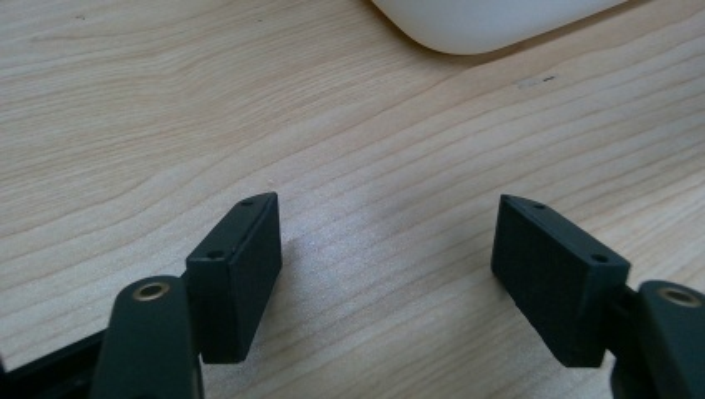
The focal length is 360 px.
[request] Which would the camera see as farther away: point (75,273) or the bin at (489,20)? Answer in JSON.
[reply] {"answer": "bin at (489,20)"}
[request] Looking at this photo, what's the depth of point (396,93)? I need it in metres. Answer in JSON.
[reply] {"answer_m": 0.141}
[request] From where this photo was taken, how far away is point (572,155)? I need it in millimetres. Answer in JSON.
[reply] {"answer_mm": 127}
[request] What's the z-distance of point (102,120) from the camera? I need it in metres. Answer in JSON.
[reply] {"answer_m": 0.134}
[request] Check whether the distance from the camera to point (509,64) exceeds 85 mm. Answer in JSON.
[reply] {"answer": true}
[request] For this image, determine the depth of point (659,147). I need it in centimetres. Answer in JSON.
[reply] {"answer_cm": 12.9}
